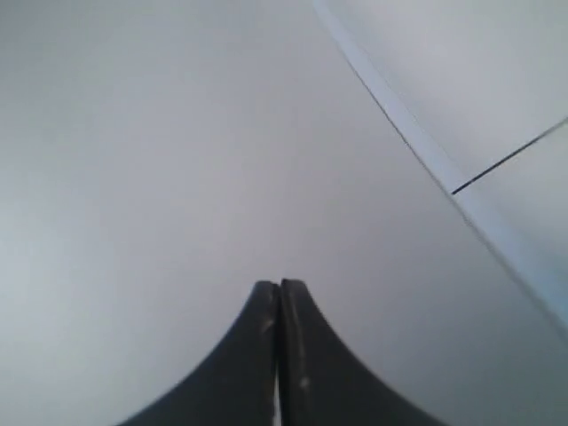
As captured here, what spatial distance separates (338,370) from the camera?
0.075m

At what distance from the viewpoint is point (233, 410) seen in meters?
0.062

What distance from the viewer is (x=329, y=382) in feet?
0.235

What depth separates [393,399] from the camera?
6.5 cm
